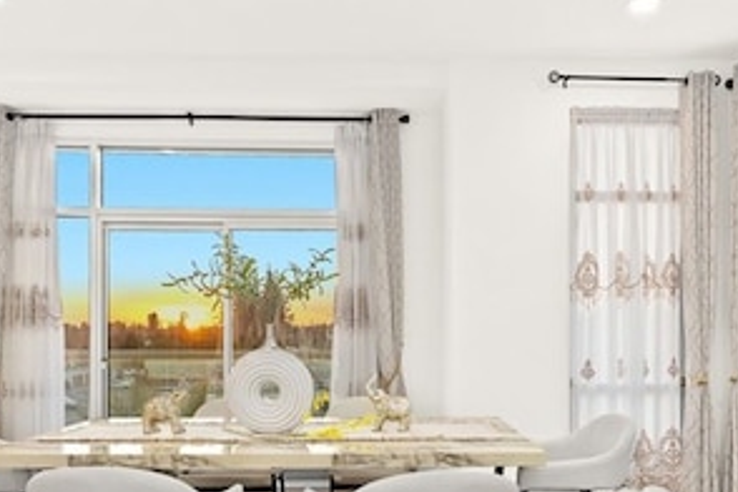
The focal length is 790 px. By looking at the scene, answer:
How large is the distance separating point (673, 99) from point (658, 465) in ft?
7.20

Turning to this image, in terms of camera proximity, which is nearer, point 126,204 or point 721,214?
point 721,214

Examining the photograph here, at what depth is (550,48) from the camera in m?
4.60

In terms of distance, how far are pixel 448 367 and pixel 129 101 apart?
274 centimetres

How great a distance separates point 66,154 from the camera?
5.73m

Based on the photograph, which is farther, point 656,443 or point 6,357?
point 6,357

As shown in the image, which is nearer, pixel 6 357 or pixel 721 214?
pixel 721 214

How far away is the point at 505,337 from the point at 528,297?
0.90 feet

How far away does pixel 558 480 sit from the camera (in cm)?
294

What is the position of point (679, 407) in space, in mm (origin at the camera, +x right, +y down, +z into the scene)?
(1847, 966, 4542)

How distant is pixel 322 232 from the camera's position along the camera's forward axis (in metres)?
5.72

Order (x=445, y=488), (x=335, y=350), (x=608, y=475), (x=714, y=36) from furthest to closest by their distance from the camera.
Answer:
(x=335, y=350)
(x=714, y=36)
(x=608, y=475)
(x=445, y=488)

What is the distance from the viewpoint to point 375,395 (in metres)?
3.21

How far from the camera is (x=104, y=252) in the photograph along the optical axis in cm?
567

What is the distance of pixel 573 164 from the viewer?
15.4 ft

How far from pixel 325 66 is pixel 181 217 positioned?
155cm

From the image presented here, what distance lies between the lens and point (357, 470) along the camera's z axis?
2.71m

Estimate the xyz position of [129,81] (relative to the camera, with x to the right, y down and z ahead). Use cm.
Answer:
(-149, -101, 510)

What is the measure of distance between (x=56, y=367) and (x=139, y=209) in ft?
4.01

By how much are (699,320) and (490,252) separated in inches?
49.9

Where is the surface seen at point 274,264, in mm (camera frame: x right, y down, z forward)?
(-665, 147, 5699)

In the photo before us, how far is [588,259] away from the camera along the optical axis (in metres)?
4.62

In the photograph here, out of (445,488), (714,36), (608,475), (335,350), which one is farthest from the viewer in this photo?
(335,350)
